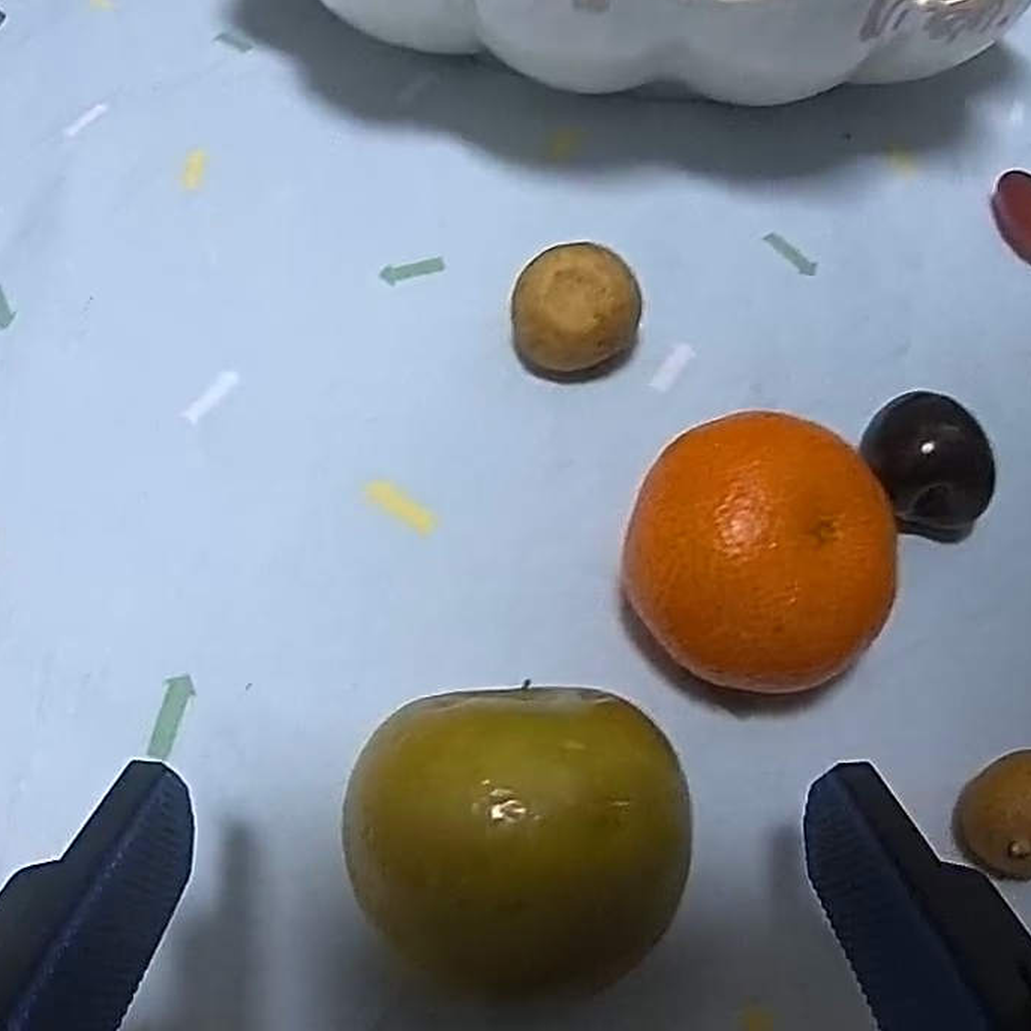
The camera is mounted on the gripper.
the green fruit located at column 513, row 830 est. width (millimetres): 44
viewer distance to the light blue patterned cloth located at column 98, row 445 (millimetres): 181
